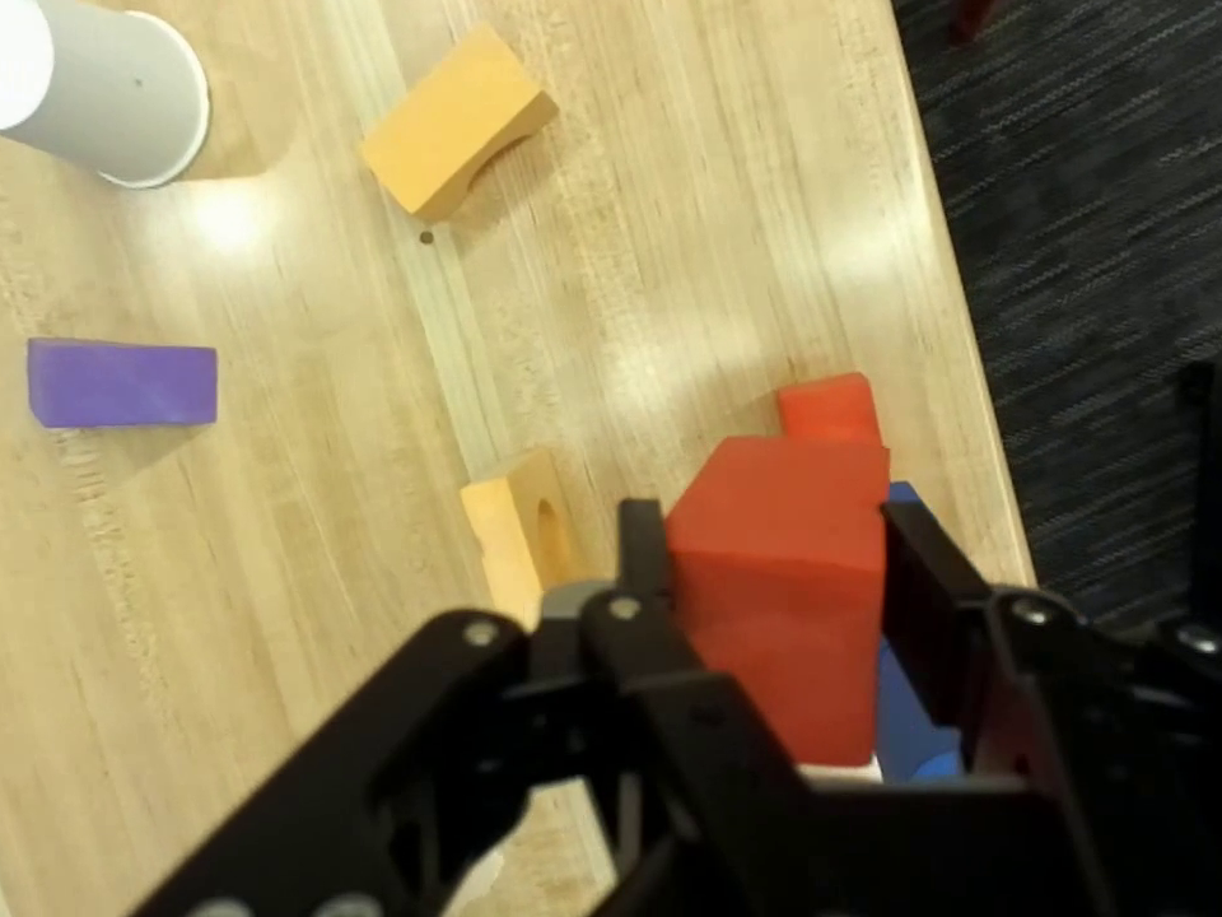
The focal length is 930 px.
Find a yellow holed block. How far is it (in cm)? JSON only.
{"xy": [477, 106], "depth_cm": 38.2}
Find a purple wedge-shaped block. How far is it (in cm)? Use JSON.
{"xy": [103, 383], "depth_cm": 43.0}
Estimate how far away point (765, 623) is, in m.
0.153
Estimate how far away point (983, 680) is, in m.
0.125
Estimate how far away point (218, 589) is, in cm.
48.3
